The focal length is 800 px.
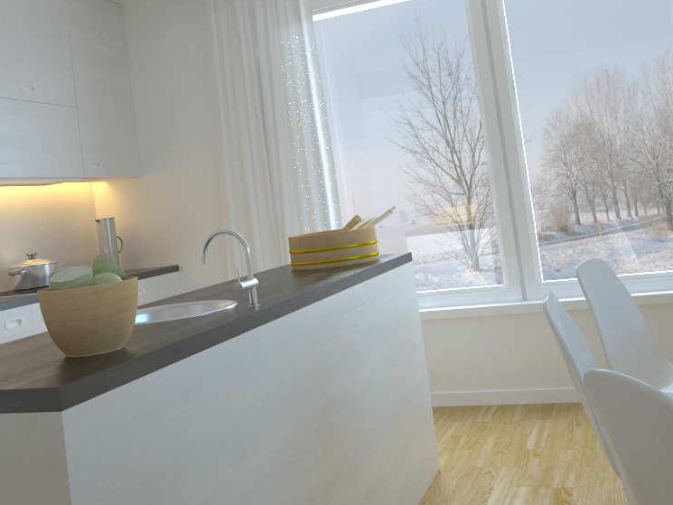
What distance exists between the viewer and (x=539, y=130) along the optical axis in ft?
14.5

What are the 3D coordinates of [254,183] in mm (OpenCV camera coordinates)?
(-502, -419, 4851)

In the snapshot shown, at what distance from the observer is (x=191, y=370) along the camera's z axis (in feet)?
5.65

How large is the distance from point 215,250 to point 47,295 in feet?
11.4

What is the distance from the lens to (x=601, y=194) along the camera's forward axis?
436 cm

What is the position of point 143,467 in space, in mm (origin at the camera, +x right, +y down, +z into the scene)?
(-362, 399, 1529)

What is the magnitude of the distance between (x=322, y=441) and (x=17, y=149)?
2.61 metres

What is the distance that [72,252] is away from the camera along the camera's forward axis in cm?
507

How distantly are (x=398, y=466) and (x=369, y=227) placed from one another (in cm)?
94

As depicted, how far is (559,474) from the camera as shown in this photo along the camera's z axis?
339cm

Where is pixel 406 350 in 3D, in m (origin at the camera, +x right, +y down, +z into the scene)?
(0.28, 0.39, 3.32)

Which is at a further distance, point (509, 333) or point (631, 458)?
point (509, 333)

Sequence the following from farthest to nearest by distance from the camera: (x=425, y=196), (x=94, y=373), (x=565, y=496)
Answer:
(x=425, y=196)
(x=565, y=496)
(x=94, y=373)

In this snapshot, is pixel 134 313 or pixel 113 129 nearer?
pixel 134 313

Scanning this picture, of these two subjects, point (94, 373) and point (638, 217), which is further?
point (638, 217)

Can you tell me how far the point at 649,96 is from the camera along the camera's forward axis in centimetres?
423

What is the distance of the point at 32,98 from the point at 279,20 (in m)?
1.50

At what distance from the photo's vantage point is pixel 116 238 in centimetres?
529

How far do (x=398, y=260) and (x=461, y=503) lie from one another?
96 cm

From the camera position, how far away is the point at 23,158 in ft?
13.6

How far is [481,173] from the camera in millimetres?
4552

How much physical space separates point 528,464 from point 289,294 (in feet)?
5.62

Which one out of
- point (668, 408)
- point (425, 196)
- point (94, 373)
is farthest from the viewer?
point (425, 196)
